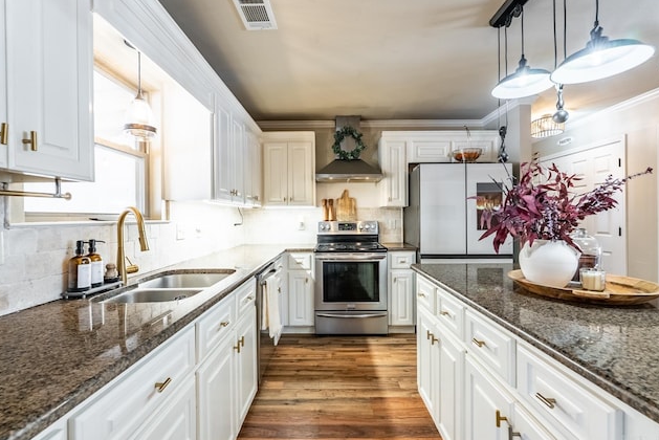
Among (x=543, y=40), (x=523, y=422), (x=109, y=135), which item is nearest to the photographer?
(x=523, y=422)

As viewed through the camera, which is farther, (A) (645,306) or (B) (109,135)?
(B) (109,135)

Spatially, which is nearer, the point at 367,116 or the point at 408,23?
the point at 408,23

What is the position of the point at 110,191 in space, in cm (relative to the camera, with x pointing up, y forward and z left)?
(17, 179, 126)

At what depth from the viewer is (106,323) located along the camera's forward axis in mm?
984

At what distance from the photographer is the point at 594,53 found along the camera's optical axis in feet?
3.76

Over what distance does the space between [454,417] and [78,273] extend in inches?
70.6

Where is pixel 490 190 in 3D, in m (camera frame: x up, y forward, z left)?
(0.31, 3.18, -1.65)

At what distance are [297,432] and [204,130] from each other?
199cm

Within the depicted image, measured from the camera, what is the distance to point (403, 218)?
3.88 meters

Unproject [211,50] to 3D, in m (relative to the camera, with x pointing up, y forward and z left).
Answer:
(1.24, 2.27, 0.86)

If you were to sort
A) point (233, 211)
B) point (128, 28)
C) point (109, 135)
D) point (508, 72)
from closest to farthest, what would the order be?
point (128, 28), point (109, 135), point (508, 72), point (233, 211)

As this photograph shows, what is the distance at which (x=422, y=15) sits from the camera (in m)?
1.89

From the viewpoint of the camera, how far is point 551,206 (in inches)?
48.6

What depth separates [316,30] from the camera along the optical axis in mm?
2038

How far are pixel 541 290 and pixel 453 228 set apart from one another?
6.53 ft

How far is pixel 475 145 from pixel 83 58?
3582mm

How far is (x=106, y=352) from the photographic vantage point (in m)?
0.76

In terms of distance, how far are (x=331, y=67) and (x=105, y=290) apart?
2178 millimetres

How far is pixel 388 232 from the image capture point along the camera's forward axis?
388cm

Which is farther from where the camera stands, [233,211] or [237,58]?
[233,211]

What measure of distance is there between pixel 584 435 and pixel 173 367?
3.69 ft

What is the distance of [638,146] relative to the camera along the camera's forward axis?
3.39m
